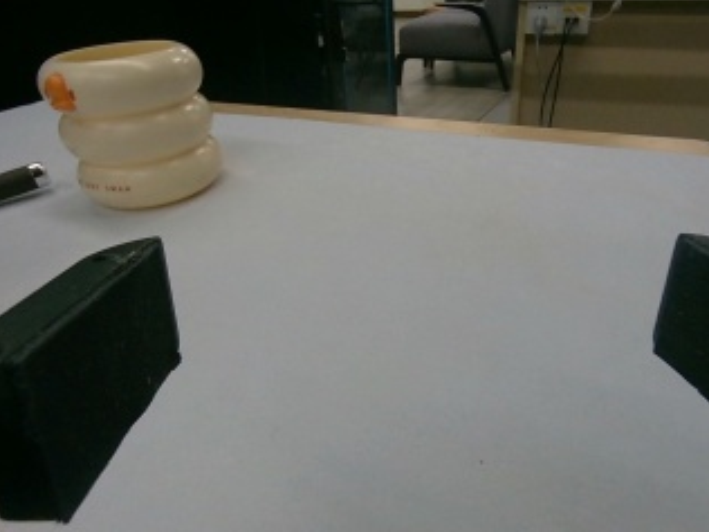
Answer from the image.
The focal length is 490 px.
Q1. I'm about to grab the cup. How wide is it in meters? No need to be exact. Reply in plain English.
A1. About 0.1 m, judging by the image.

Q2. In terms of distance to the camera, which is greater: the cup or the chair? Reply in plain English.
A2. My answer is the chair.

